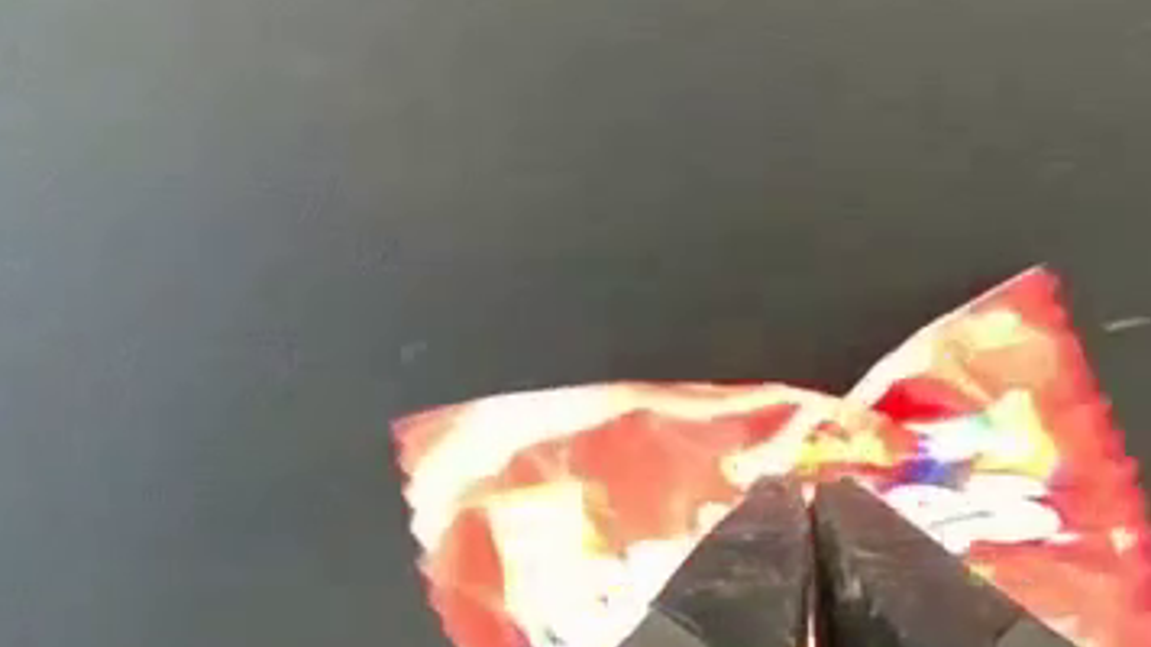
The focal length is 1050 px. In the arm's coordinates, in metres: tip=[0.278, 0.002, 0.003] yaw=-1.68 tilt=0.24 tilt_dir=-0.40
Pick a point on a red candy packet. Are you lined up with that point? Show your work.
Red candy packet: at (570, 486)
Going straight down, the gripper lands at: (796, 496)
Gap right in the picture ≈ -0.027 m
Gap up in the picture ≈ 0.004 m
Picture right, in the arm's axes = (cos(yaw), sin(yaw)) = (cos(-1.68), sin(-1.68)) = (-0.109, -0.994)
Picture up, in the arm's axes = (-sin(yaw), cos(yaw)) = (0.994, -0.109)
Move = gap right · picture right + gap up · picture up = -0.027 · (-0.109, -0.994) + 0.004 · (0.994, -0.109) = (0.007, 0.026) m
New position = tip + move = (0.278, 0.002) + (0.007, 0.026) = (0.285, 0.028) m
Distance to move = √(0.007² + 0.026²) = 0.027 m
Lined up (within 0.02 m)? 0.027 ≥ 0.02, so no
